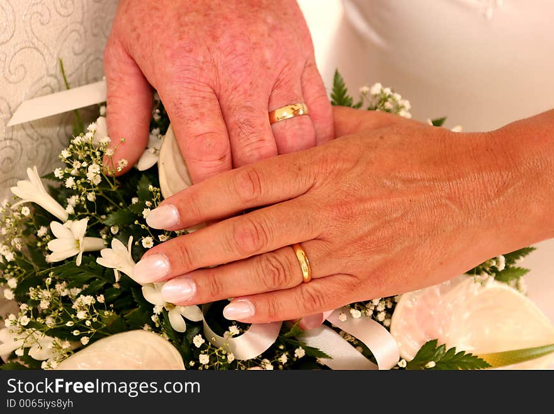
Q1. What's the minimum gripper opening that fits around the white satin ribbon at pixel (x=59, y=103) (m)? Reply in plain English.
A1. Looks like 0.01 meters.

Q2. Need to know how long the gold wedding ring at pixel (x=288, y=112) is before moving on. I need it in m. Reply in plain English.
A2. I'd say 0.02 meters.

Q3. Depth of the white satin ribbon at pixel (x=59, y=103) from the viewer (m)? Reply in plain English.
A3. Its depth is about 0.41 meters.

